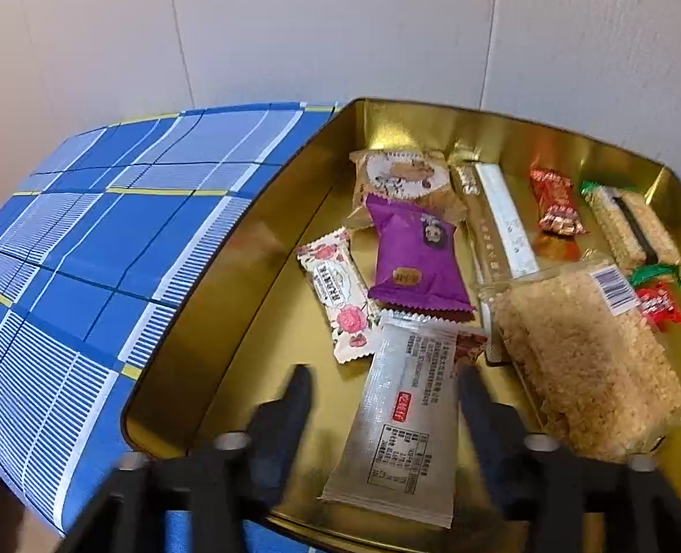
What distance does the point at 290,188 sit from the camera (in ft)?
0.66

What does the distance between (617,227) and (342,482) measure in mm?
220

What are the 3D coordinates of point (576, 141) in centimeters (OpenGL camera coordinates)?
(17.9, 10.7, -21.7)

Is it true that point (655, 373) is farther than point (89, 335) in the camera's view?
No

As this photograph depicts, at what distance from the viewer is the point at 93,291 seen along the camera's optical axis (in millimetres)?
211

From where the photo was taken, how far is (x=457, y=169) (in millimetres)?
248

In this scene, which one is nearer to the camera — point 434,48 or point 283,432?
point 283,432

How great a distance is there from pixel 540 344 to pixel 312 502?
0.378 ft

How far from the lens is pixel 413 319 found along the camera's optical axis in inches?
6.18

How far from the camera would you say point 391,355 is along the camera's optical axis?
0.15 m

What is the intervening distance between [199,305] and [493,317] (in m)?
0.14

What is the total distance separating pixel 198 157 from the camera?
32.2 centimetres

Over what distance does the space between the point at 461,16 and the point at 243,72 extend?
0.27 metres

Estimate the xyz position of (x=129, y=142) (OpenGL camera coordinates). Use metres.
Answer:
(-0.282, 0.173, -0.384)

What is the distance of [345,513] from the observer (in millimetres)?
119

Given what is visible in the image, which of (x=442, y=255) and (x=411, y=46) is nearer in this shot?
(x=442, y=255)

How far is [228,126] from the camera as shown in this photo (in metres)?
0.36

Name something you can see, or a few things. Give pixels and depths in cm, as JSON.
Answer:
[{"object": "puffed-rice block", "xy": [585, 356], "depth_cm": 12.2}, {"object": "purple packet", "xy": [417, 257], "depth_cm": 16.8}, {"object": "gold-lined tin box", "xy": [203, 338], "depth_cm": 14.3}, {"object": "rose-print bar", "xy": [339, 301], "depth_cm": 17.2}, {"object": "silver packet", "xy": [405, 425], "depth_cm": 12.8}]
